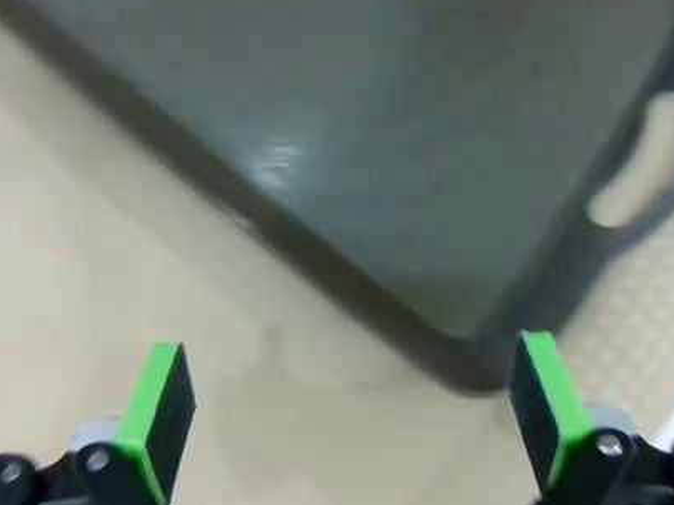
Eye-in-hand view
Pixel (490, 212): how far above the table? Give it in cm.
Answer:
about 0.0 cm
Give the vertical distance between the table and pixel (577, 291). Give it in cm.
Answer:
about 2.6 cm
